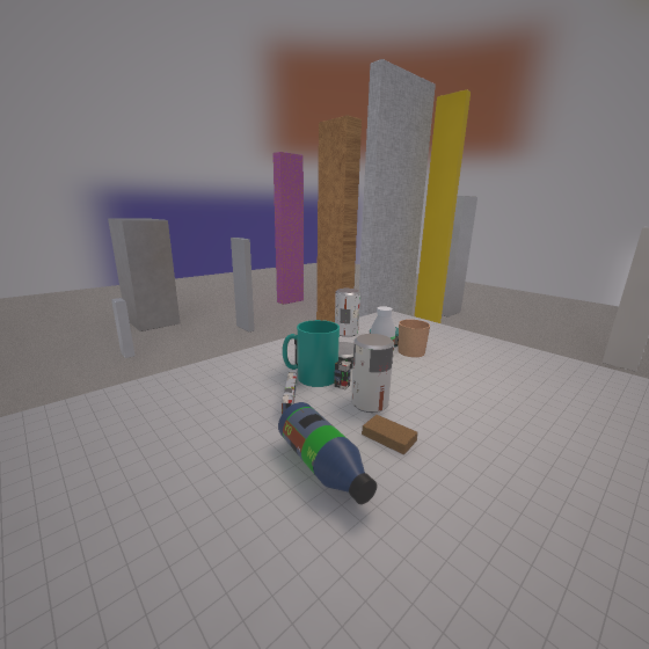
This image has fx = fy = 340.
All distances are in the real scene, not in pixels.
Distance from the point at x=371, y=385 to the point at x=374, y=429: 7.6 cm
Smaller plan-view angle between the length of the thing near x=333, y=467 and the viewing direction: 34°
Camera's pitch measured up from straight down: 72°
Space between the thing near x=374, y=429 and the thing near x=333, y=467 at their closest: 5.8 cm
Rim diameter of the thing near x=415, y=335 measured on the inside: 6.7 cm
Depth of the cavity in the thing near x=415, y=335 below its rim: 7.0 cm
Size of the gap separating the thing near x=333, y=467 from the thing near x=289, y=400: 4.4 cm
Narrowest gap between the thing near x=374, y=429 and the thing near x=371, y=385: 2.5 cm
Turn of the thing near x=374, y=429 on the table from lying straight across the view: 39°
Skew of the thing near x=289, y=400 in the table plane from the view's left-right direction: 90°
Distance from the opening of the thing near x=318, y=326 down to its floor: 10.7 cm
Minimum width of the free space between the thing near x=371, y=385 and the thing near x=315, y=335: 6.1 cm
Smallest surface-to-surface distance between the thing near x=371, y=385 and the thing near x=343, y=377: 2.9 cm
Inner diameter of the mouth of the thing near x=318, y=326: 7.7 cm
